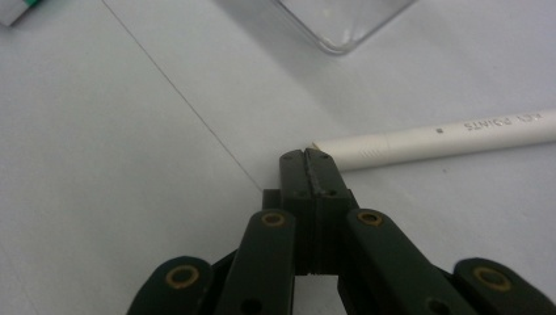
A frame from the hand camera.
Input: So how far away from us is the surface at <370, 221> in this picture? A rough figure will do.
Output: Roughly 7 centimetres.
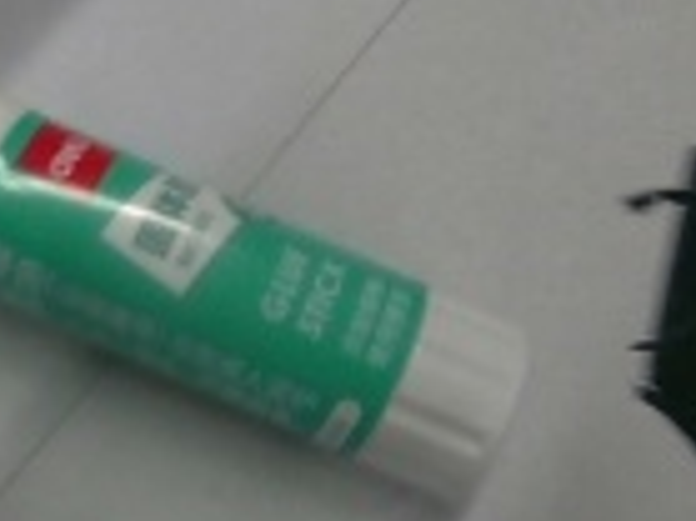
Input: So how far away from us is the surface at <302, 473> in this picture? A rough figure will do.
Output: Roughly 15 centimetres.
